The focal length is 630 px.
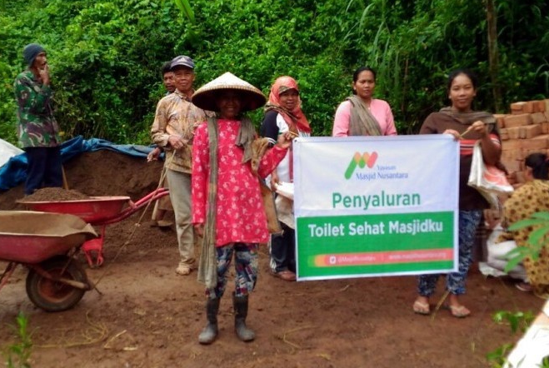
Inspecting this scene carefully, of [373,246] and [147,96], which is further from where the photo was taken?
[147,96]

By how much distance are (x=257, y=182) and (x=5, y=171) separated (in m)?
4.34

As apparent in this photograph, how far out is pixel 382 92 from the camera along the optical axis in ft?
24.7

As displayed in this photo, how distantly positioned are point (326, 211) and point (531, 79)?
3.57 metres

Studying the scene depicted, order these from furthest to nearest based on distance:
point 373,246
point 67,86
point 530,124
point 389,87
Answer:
point 67,86
point 389,87
point 530,124
point 373,246

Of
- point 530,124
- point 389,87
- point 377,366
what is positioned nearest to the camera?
point 377,366

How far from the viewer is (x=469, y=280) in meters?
5.68

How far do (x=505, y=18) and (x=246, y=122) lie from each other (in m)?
4.25

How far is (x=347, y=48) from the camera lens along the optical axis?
946 cm

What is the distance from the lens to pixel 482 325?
14.9 feet

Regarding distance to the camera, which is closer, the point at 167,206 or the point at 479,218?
the point at 479,218

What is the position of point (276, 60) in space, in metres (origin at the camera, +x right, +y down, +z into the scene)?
(0.02, -1.89, 9.58)

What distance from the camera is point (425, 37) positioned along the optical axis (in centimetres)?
727

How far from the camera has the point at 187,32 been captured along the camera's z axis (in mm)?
10079

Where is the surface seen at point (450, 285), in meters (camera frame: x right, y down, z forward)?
(1.33, 0.77, 4.79)

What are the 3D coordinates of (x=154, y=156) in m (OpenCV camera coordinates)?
(-1.19, -0.28, 6.18)

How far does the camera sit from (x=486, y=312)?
4.86 meters

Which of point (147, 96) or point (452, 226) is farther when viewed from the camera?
point (147, 96)

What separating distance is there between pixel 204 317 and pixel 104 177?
340cm

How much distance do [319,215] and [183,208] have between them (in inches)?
65.0

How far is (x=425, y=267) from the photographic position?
184 inches

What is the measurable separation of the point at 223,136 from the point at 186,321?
148 cm

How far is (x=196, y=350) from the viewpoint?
4141 mm
